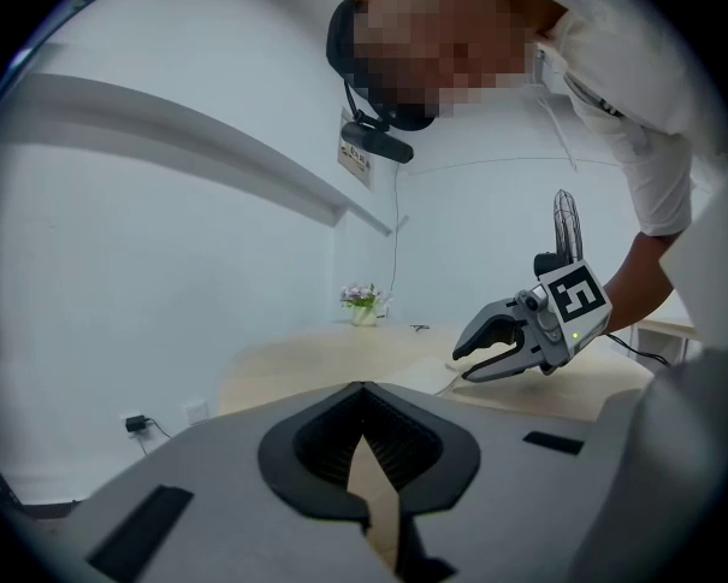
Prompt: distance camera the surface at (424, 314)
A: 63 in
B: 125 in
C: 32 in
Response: A

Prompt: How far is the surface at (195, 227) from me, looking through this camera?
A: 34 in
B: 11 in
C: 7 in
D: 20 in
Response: D

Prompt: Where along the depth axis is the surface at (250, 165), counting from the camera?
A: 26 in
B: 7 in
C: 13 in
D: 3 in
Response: A

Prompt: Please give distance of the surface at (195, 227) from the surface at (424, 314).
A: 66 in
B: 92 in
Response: A

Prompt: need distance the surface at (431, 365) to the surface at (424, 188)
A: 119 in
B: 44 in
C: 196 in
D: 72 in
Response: D

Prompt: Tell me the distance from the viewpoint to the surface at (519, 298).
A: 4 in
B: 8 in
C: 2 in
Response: B

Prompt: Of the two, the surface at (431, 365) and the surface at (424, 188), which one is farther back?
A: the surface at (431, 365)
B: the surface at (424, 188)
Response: B

